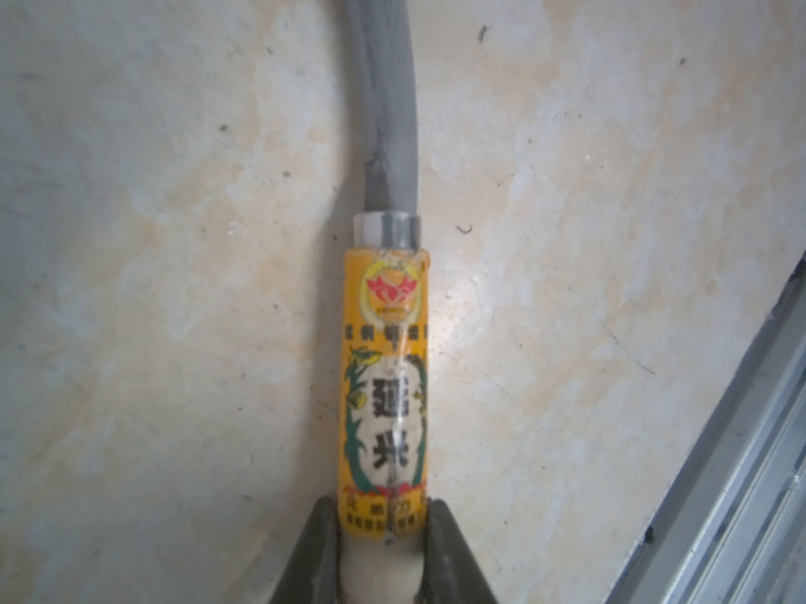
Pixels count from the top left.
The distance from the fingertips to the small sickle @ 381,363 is 1.8 inches.
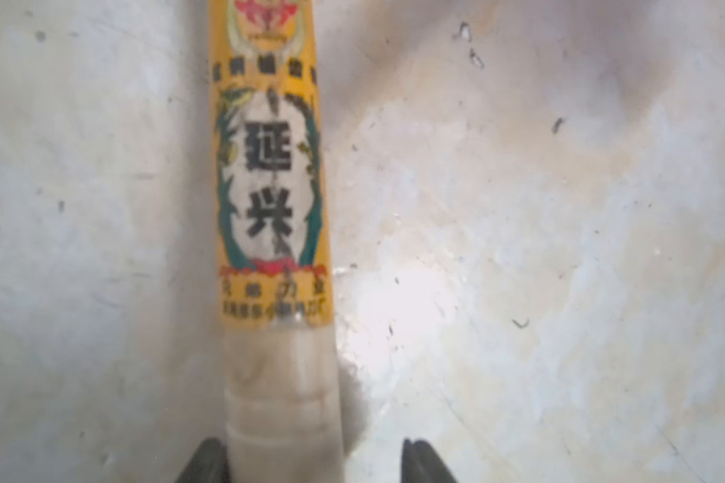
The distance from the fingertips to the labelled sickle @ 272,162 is 2.3 inches.
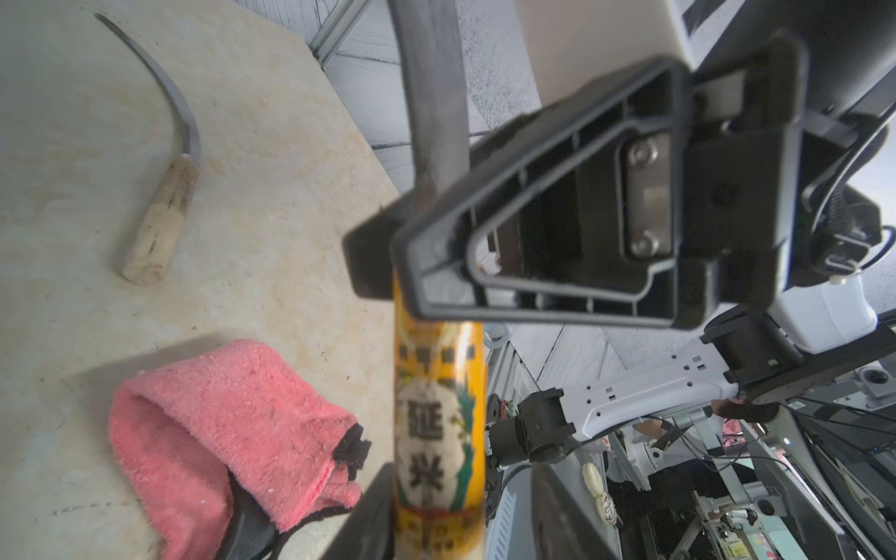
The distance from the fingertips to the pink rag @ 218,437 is 6.9 inches.
